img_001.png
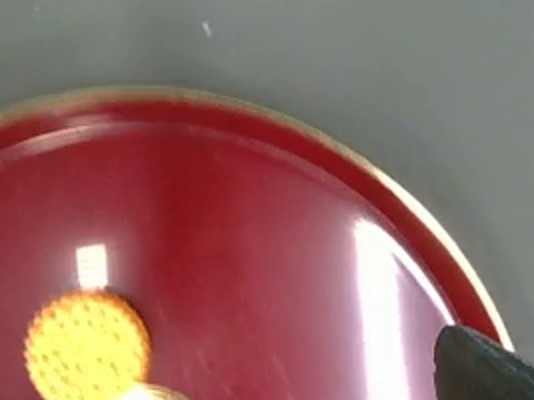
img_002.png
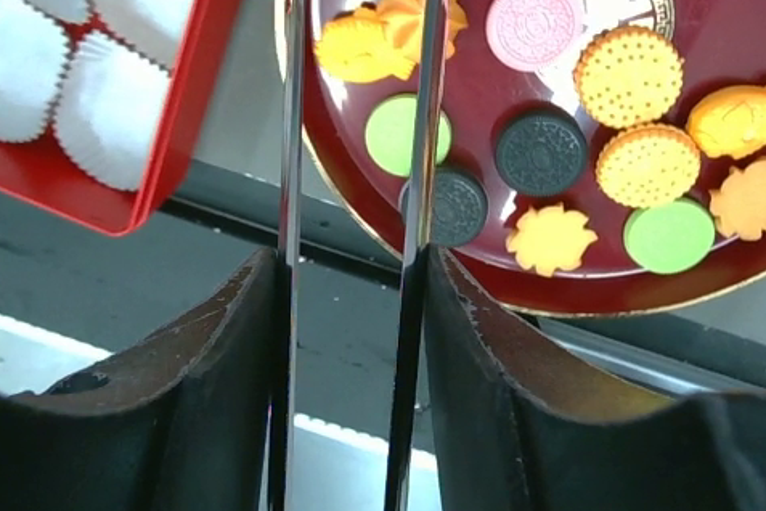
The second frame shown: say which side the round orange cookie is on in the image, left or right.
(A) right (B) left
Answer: A
